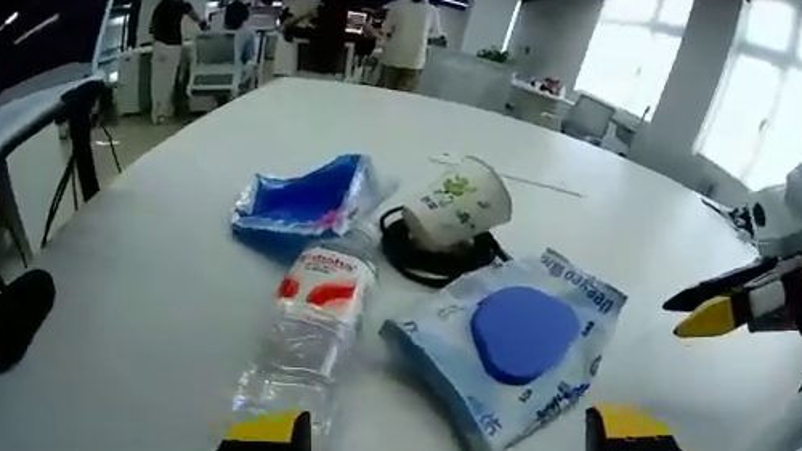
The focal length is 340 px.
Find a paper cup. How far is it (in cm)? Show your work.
Pixel: (464, 203)
Edges: (441, 175), (472, 238)
Apparent size = √((472 - 441)² + (238 - 175)²) = 70 px
Real size ≈ 6.2 cm
Distance = focal length × real size / apparent size = 340 × 6.2 / 70 = 30.1 cm
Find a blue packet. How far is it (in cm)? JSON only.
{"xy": [493, 413], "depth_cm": 18.7}
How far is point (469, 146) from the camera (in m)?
0.633
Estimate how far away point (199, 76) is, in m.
1.852
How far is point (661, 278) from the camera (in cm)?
41.9
